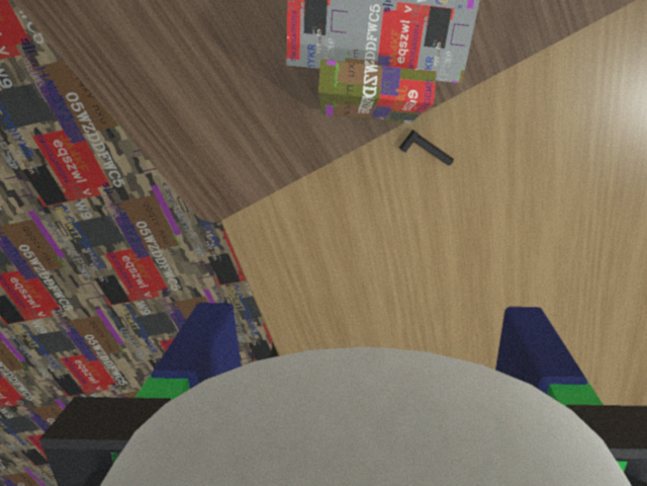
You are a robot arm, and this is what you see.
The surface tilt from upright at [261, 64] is 90°.
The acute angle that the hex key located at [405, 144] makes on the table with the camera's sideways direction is 32°.
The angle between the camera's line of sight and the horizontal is 58°.
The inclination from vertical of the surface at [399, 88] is 64°.
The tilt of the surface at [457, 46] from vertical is 90°.
